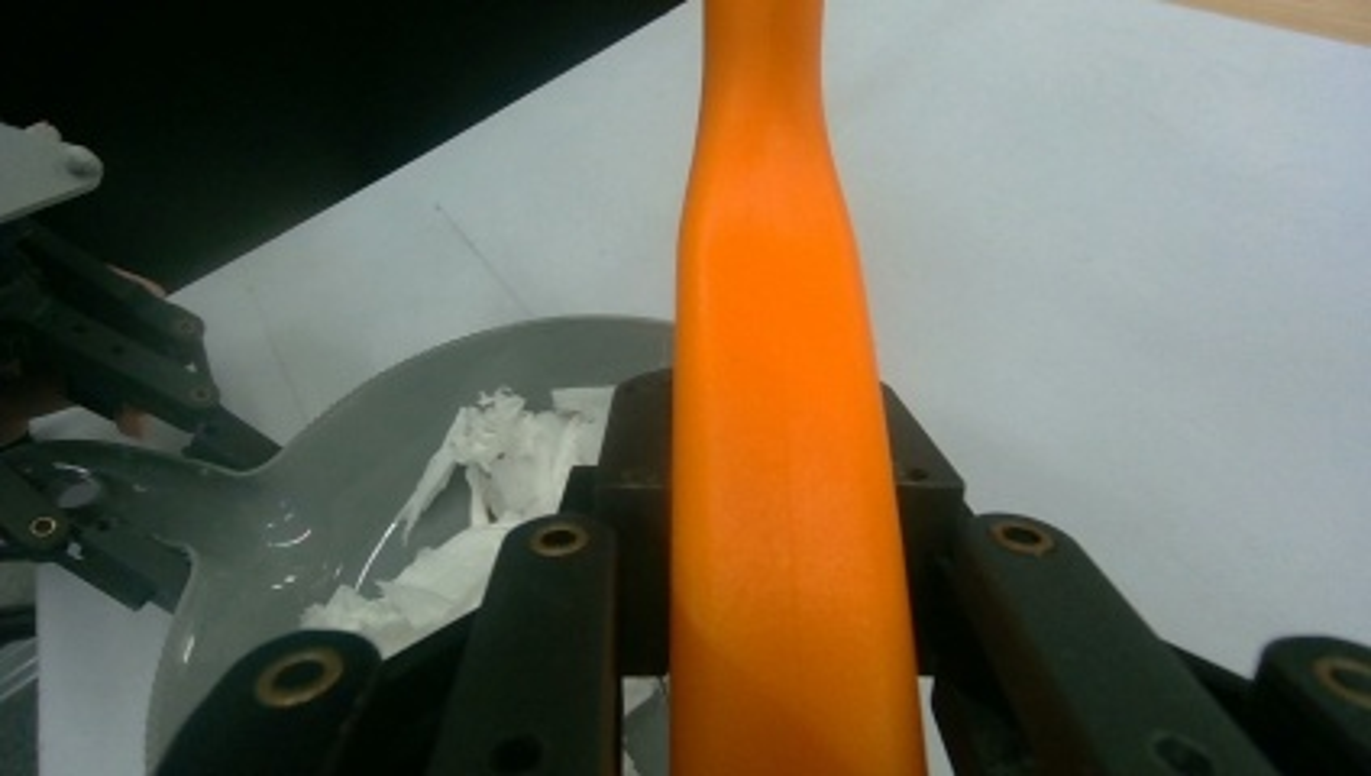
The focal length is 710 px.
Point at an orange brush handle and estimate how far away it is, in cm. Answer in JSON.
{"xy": [793, 638], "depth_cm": 6.7}
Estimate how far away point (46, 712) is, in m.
0.22
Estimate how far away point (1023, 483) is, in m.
0.19
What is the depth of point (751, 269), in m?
0.09
